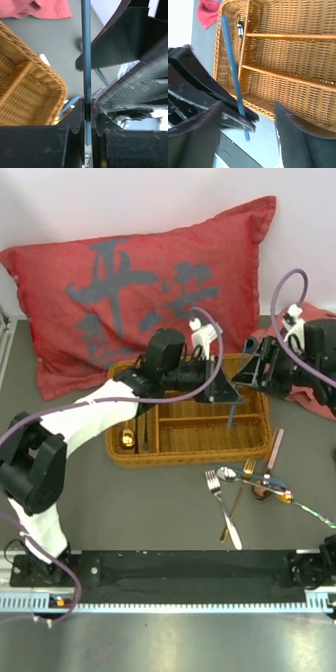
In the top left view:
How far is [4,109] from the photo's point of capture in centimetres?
26.2

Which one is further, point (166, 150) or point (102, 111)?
point (102, 111)

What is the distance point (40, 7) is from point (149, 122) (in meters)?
0.774

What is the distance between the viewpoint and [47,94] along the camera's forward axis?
32.5 centimetres

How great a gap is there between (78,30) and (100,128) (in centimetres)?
43.1

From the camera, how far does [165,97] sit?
107mm

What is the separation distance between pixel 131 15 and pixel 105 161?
13.2 centimetres

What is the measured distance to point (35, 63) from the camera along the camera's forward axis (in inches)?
10.32

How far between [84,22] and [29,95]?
0.249 metres

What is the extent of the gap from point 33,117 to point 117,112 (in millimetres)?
318

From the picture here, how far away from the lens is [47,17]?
365mm

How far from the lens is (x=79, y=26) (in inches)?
18.07

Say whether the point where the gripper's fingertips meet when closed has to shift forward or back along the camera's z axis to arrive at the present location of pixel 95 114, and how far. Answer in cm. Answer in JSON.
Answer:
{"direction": "back", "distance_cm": 5.1}

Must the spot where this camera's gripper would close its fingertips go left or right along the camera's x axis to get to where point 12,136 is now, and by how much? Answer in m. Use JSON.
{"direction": "left", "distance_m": 0.022}

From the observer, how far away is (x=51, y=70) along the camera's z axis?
281 millimetres

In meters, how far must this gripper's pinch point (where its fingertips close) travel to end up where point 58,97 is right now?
0.162

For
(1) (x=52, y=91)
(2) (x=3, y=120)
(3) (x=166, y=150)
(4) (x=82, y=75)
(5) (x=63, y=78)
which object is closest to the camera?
(3) (x=166, y=150)

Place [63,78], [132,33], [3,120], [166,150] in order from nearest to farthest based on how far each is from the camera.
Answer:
[166,150] < [132,33] < [3,120] < [63,78]

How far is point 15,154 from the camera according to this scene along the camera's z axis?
0.101 feet

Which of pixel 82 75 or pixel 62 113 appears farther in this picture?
pixel 82 75

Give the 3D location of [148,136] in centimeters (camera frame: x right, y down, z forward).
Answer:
(1.5, 1.3, 3.2)

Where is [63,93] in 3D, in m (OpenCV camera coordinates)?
(-0.045, 0.020, 0.297)

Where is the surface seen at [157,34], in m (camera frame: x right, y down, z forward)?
(0.073, -0.048, 0.132)

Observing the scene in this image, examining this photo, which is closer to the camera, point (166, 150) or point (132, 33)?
point (166, 150)

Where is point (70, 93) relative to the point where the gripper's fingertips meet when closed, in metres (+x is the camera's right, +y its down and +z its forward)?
(-0.043, 0.007, 0.244)

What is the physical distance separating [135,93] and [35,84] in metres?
0.261

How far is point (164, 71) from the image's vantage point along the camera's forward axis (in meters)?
0.090
